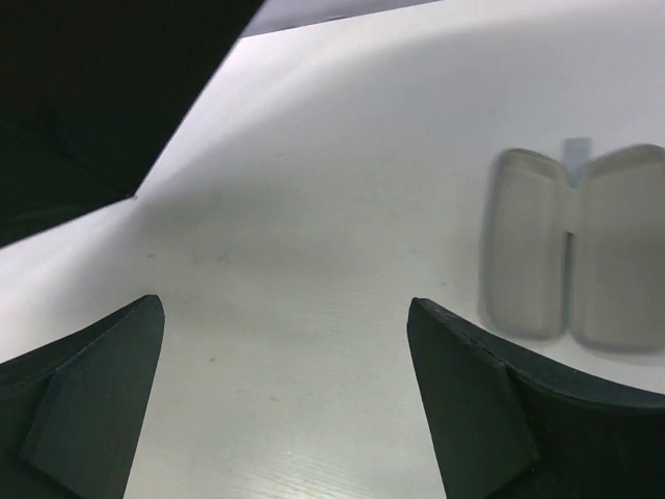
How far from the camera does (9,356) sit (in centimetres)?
65.1

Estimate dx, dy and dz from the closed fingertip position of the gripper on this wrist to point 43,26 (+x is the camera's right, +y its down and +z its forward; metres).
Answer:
(-0.200, -0.185, 0.168)

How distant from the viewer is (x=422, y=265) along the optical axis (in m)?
0.482

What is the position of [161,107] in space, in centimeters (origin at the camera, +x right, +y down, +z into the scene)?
(-19.2, -15.9, 49.1)

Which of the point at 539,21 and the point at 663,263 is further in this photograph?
the point at 539,21

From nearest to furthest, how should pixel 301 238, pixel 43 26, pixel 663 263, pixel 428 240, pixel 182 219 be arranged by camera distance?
pixel 43 26, pixel 663 263, pixel 428 240, pixel 301 238, pixel 182 219

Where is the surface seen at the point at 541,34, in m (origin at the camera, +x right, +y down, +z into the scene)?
(0.231, -0.238, 0.517)

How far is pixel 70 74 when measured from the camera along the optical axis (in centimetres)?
36.5

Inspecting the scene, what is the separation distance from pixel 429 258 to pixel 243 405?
26.2 centimetres

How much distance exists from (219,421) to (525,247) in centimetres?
37.5

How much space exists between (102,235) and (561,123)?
0.623m

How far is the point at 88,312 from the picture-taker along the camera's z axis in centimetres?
62.4

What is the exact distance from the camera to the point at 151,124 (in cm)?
50.2

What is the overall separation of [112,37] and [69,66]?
45 millimetres

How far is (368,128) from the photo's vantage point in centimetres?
55.8

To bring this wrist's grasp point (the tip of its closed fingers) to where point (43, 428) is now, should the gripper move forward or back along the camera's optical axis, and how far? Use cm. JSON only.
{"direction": "back", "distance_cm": 7.6}

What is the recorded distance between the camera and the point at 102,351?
0.096m

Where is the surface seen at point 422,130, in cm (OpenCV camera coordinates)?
(10.3, -13.7, 53.1)

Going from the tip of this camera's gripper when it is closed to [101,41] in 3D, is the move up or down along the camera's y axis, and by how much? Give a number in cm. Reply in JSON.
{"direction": "up", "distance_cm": 19.5}

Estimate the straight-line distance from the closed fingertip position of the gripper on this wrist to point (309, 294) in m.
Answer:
0.369

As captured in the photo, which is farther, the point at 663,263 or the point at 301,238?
the point at 301,238

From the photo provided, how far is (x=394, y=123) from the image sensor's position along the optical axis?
547 millimetres

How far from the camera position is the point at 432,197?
1.648 ft

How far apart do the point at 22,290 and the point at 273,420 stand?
1.634 ft

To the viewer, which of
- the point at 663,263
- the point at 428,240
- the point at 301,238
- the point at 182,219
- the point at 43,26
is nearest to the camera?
the point at 43,26

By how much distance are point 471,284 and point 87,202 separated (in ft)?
1.457
